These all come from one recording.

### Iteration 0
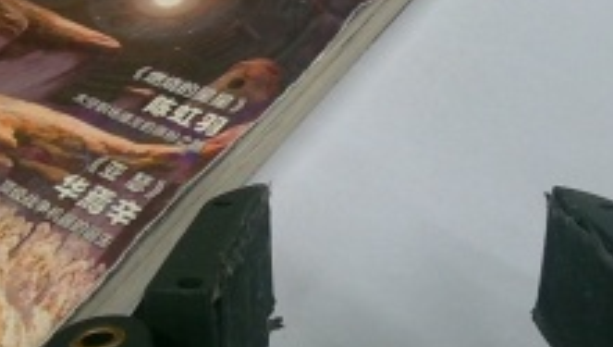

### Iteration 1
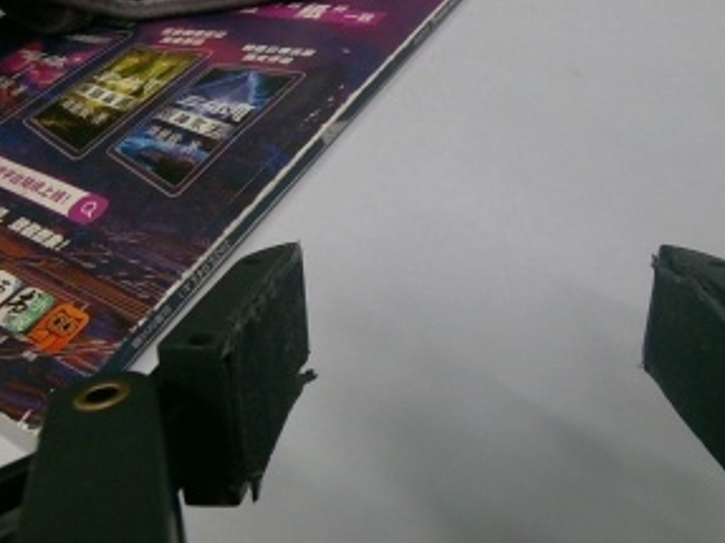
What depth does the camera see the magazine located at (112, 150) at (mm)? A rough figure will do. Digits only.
197
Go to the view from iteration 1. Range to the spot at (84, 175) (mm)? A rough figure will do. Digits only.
192
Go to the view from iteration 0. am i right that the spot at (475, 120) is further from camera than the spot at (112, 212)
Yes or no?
yes
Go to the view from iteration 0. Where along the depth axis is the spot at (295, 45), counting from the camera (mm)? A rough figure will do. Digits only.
176
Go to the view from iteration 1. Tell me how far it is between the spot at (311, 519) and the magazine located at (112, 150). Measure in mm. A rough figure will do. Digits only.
144
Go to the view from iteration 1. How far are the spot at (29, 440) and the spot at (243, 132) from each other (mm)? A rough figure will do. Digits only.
108
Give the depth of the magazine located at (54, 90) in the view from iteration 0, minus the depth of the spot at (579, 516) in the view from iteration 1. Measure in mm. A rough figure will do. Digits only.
66
